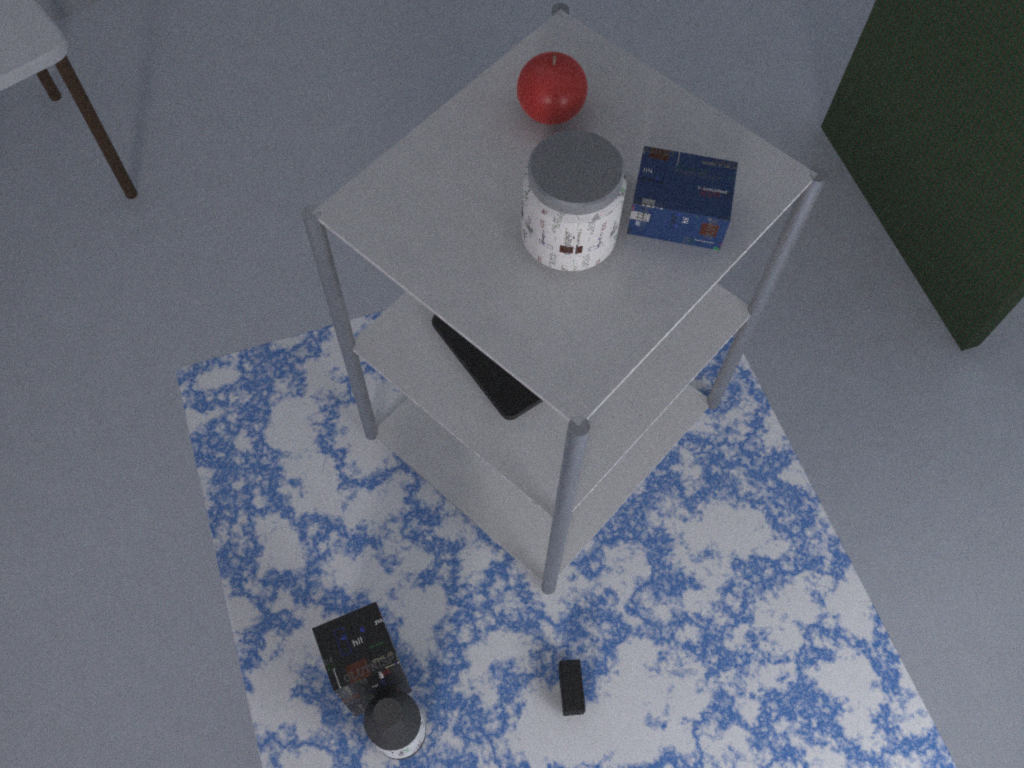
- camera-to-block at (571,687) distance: 45.6 inches
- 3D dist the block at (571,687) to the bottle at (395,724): 9.3 inches
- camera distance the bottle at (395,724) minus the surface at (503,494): -10.9 inches
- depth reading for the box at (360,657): 40.4 inches
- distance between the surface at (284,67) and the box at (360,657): 72.9 inches
